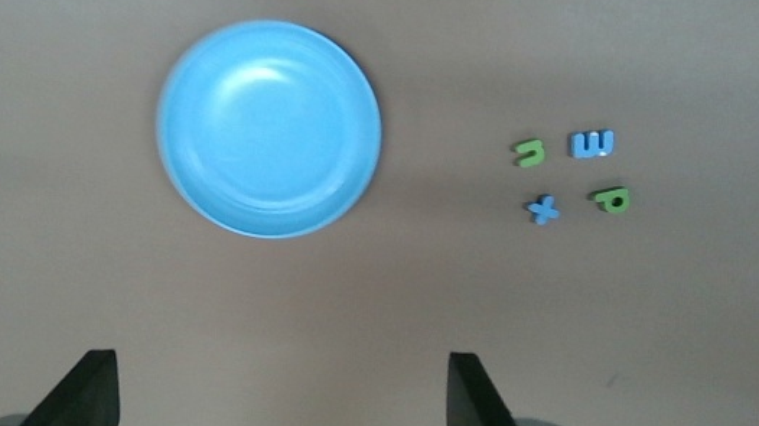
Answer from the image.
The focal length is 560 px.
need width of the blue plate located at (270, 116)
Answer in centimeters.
~20.1 centimeters
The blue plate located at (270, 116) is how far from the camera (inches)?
~20.6 inches
